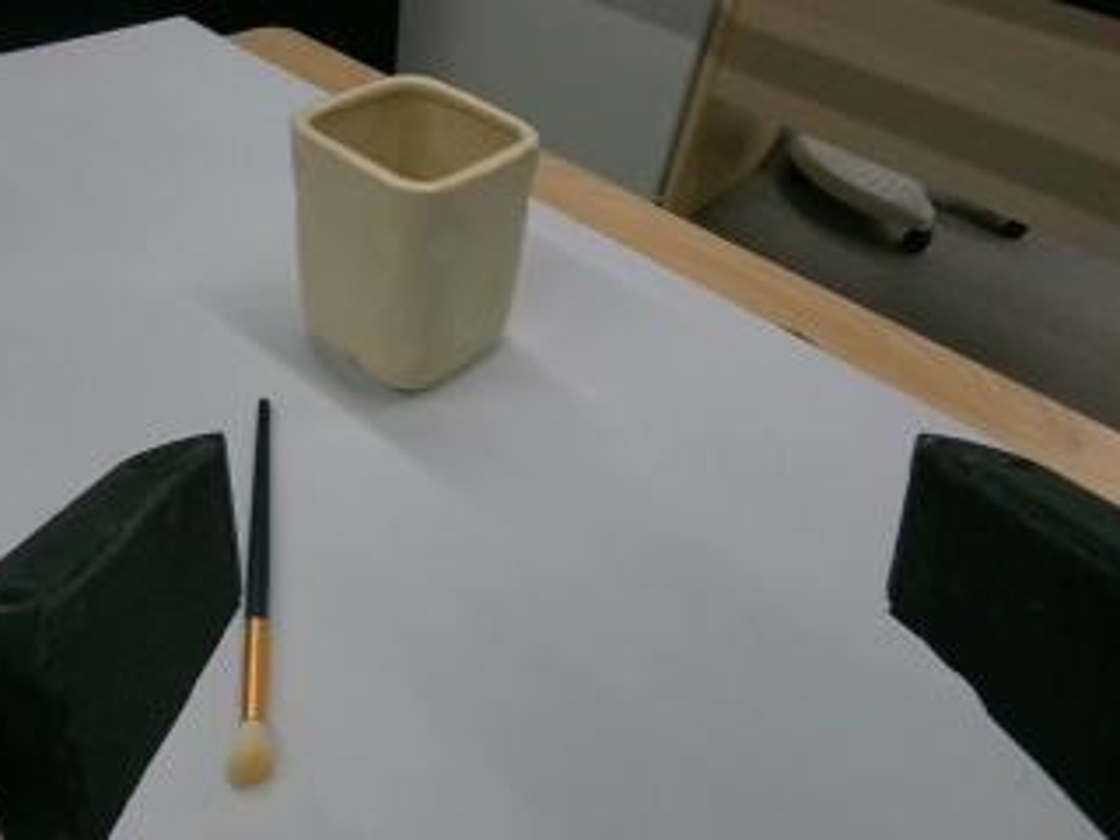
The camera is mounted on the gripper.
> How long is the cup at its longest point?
Looks like 137 millimetres.
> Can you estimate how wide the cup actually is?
Close to 94 millimetres.
